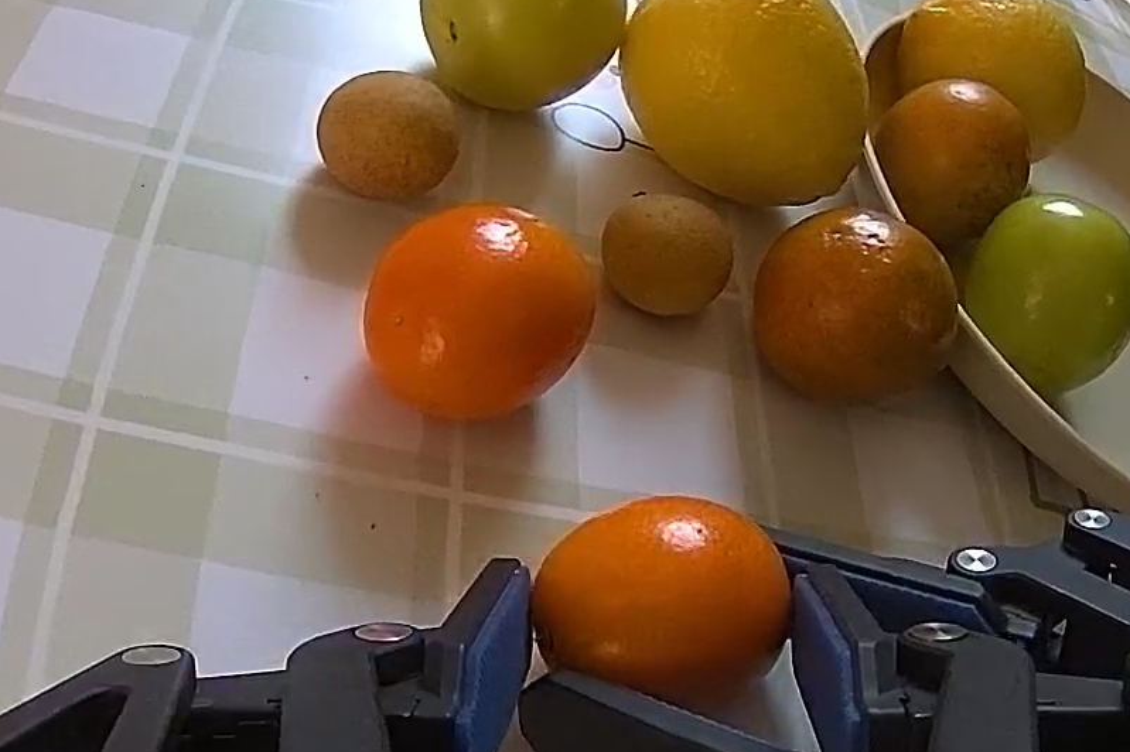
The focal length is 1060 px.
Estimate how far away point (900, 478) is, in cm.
23.2
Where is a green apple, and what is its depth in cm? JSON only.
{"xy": [1050, 296], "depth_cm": 24.4}
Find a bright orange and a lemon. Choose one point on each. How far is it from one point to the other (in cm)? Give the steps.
Bright orange: at (477, 303), depth ~ 17.2 cm
Lemon: at (744, 79), depth ~ 22.5 cm
Offset in the image plane ~ 7.0 cm
Depth offset = 22.5 - 17.2 = 5.3 cm
Straight-line distance = sqrt(offset in the image plane**2 + depth offset**2) = sqrt(7.0**2 + 5.3**2) = 8.8 cm
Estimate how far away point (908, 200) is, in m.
0.270
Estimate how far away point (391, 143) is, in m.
0.199
